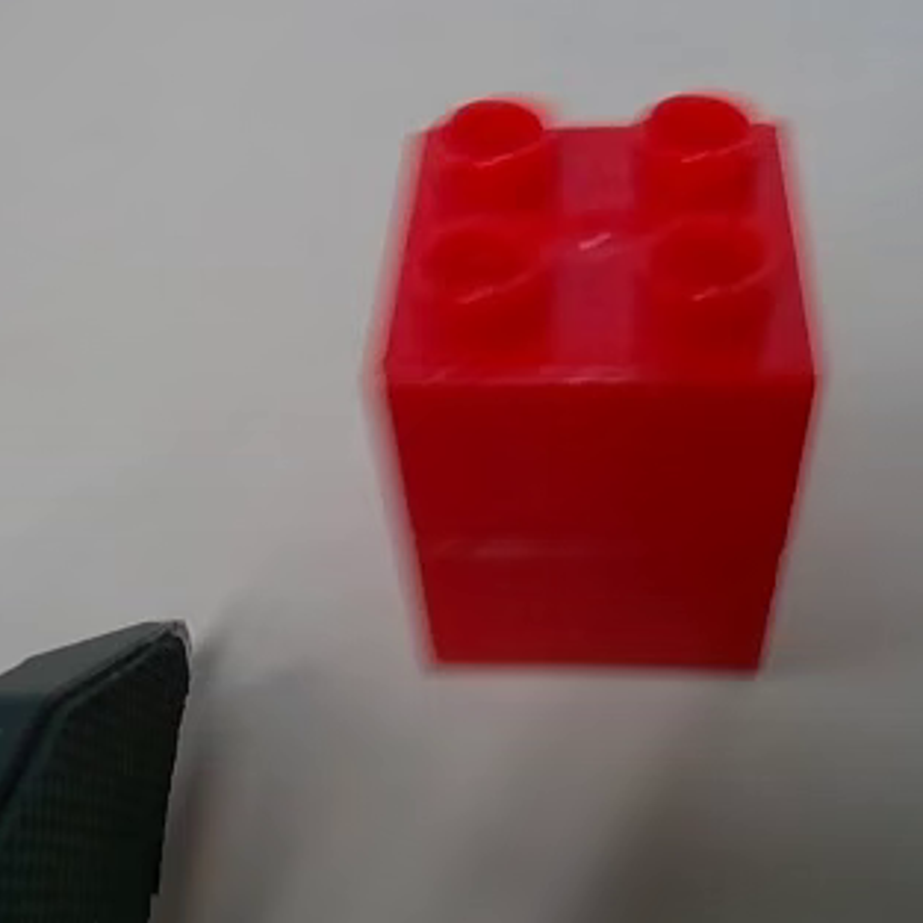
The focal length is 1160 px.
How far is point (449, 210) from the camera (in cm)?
8.9
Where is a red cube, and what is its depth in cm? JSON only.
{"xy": [594, 378], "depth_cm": 7.7}
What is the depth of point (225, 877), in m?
0.094
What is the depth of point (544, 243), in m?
0.086
